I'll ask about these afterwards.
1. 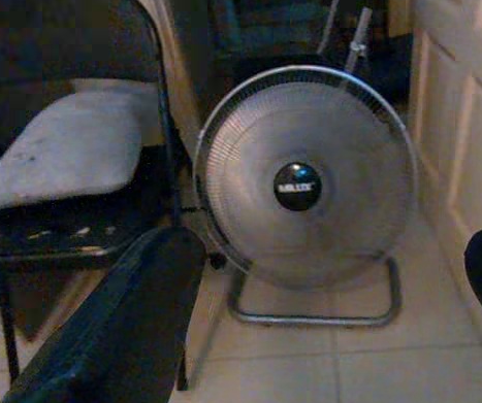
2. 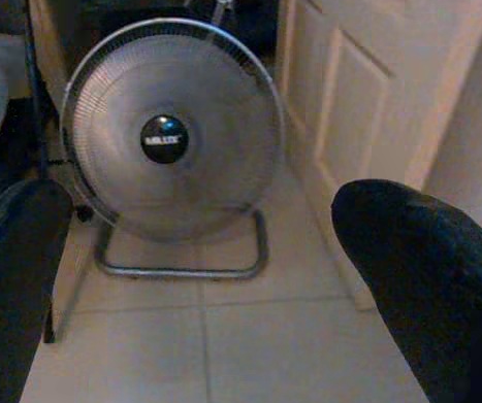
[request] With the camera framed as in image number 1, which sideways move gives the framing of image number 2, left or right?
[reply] right
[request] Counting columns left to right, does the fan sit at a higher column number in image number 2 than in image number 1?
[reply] no
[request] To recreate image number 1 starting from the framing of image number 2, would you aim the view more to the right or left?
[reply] left
